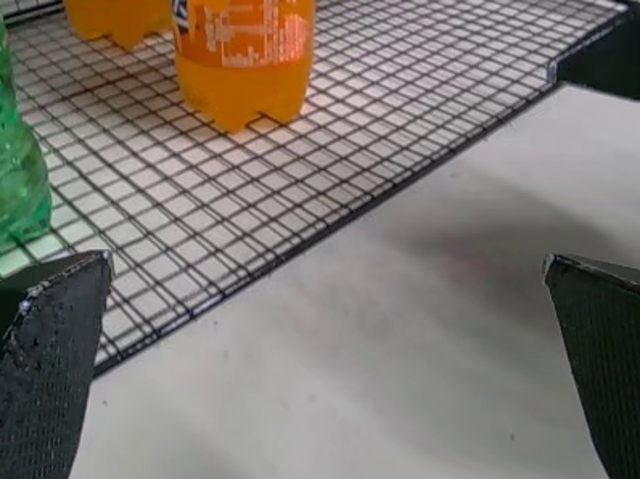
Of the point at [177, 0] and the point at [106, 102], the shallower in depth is the point at [177, 0].
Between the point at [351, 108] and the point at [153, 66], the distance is 0.108 m.
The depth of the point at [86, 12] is 0.312 m.
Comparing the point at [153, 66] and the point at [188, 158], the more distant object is the point at [153, 66].
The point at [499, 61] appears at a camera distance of 0.335 m.
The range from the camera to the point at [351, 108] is 0.297 m.
